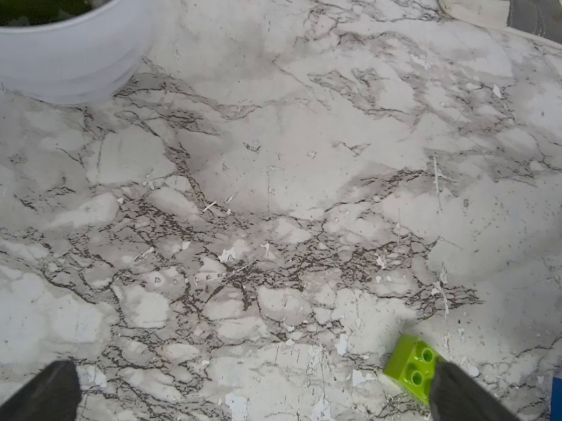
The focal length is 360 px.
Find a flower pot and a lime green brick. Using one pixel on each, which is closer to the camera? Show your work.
Flower pot: at (69, 61), depth ≈ 17.1 cm
Lime green brick: at (410, 368), depth ≈ 24.3 cm
Comparison: 17.1 < 24.3
Closer to the camera: flower pot
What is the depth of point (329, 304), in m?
0.260
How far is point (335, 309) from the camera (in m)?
0.260
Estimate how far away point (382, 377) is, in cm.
25.6
